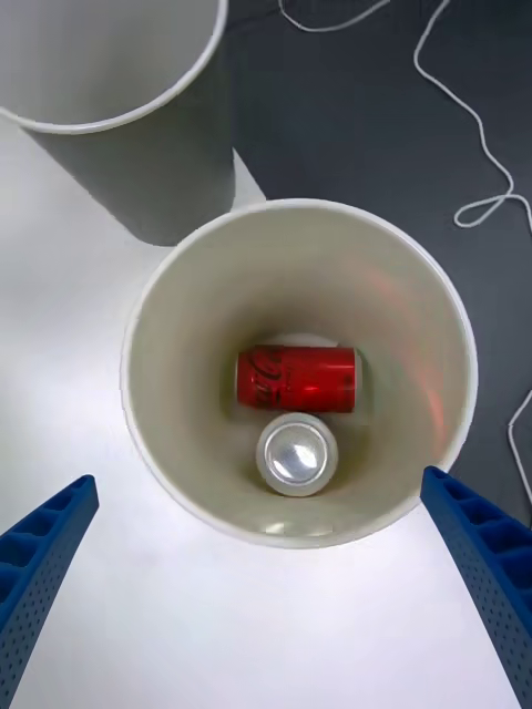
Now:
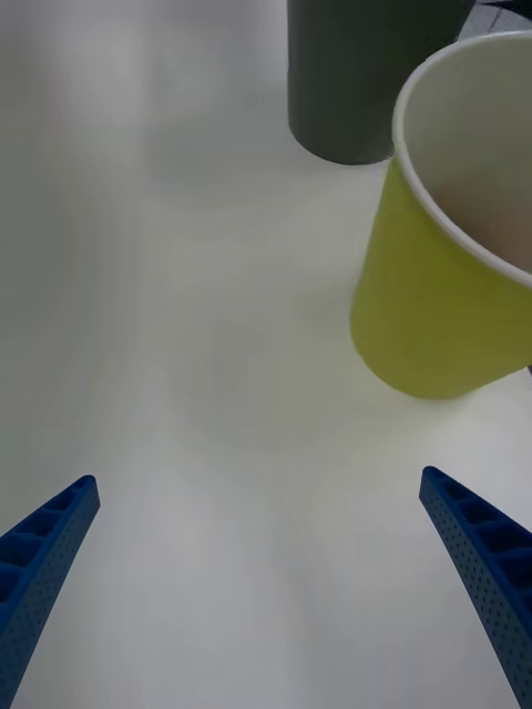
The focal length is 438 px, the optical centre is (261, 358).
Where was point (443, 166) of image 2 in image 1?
[235, 300]
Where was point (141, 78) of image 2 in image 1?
out of view
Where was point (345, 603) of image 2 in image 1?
[285, 682]
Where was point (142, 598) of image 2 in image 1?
out of view
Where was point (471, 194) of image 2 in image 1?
[280, 299]
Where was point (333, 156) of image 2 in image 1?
[168, 240]
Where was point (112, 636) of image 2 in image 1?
out of view
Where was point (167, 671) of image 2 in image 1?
out of view
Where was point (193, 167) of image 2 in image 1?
[43, 302]
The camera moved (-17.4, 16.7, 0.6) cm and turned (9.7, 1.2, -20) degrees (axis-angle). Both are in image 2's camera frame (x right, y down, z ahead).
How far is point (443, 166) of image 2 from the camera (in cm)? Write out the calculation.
Match in image 1: (235, 300)
Lens distortion: small
Without the rotation = (235, 300) rotated by (-9.7, -1.2, 20) degrees = (235, 366)
Shift in x = 235 - 443 = -208 px
Pixels from centre = 235 - 261 = -26 px
Depth = (focal length * move right - pixels from centre * move ahead) / shift = (438 * (-17.4) - (-26) * 0.6) / (-208) = (-7621.2 - (-15.6)) / (-208) = -7605.6 / (-208) = 36.6 cm
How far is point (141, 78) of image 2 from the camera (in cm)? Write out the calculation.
Match in image 1: out of view, so can't triangulate
Depth by eye ≈ 60.7 cm
